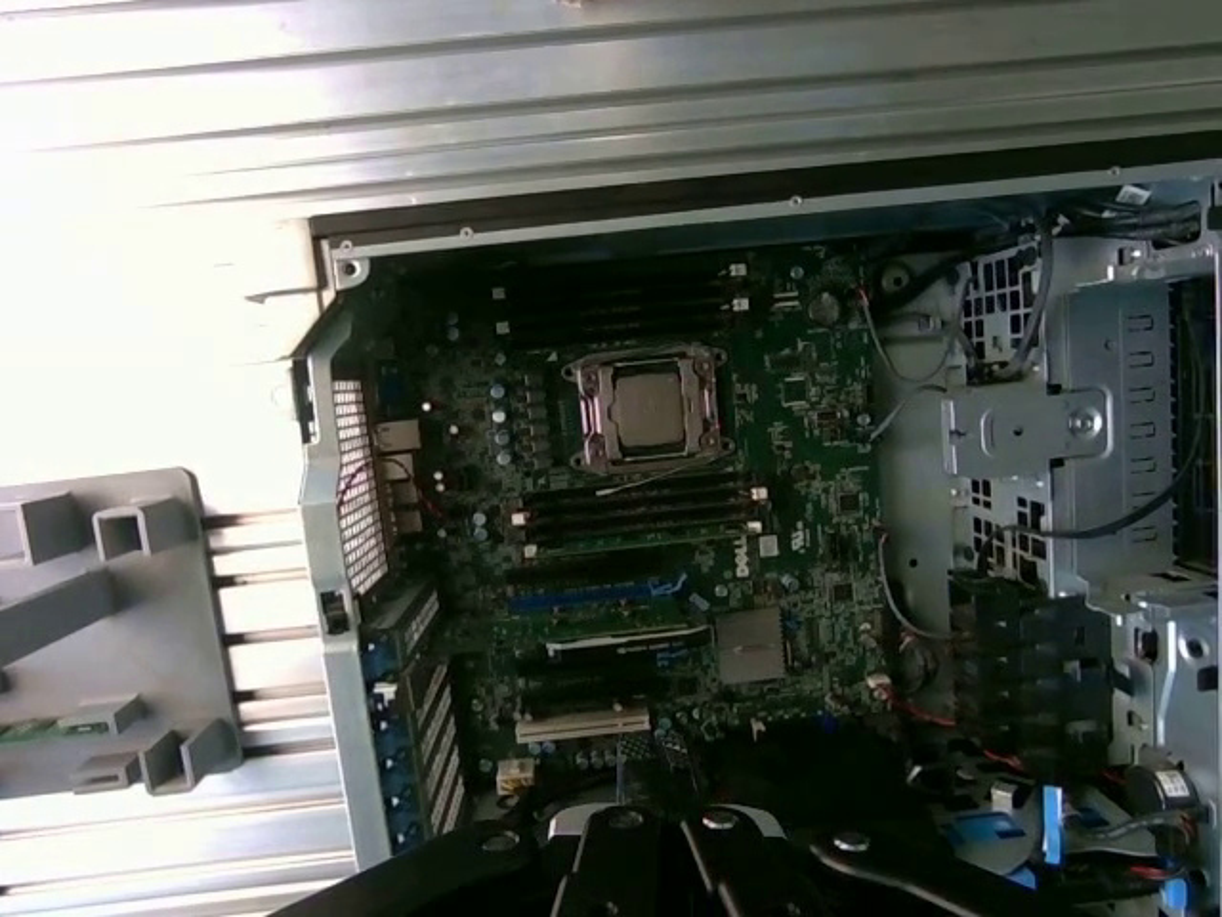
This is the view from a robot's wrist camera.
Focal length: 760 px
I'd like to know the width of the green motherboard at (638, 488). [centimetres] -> roughly 30.0 cm
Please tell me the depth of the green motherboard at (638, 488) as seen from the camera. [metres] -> It's roughly 0.474 m from the lens.
